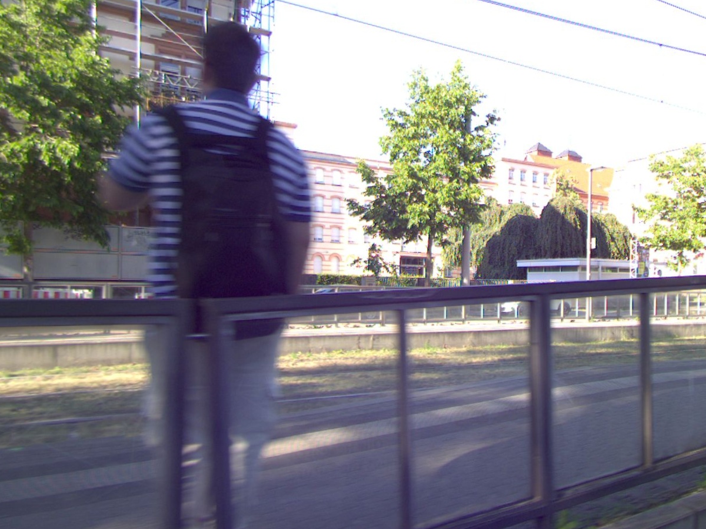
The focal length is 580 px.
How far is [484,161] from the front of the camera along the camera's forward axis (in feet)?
85.1

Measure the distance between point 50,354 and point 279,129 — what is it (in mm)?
8673

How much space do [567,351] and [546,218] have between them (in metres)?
37.3

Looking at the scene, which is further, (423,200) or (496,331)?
(423,200)

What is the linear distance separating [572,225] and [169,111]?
48.3m

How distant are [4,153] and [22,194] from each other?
2.14 metres

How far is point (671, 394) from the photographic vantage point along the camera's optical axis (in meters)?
3.97

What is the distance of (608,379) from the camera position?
4.52 m

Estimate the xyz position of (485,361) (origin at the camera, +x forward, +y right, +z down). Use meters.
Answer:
(9.42, 2.23, 1.55)

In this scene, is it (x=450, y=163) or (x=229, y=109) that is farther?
(x=450, y=163)

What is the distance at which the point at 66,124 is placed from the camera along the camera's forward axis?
22003mm

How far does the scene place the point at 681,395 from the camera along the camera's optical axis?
395cm

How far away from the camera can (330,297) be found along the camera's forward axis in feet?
5.88

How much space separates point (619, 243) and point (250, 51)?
171 ft

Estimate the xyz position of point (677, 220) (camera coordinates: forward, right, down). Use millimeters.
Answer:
(33623, 19878, -2622)

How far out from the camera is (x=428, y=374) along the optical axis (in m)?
8.18

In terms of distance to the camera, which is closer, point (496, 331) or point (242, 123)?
point (242, 123)

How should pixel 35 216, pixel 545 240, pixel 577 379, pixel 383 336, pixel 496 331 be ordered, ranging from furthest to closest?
pixel 545 240 > pixel 35 216 > pixel 496 331 > pixel 577 379 > pixel 383 336

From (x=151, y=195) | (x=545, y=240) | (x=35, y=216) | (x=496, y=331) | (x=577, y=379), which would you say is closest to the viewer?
(x=151, y=195)

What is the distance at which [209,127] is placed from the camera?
70.6 inches

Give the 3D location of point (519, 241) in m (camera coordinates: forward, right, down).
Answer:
(47.99, 14.17, -1.85)

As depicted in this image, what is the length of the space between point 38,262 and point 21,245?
92.0 inches

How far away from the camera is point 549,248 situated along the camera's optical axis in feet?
175
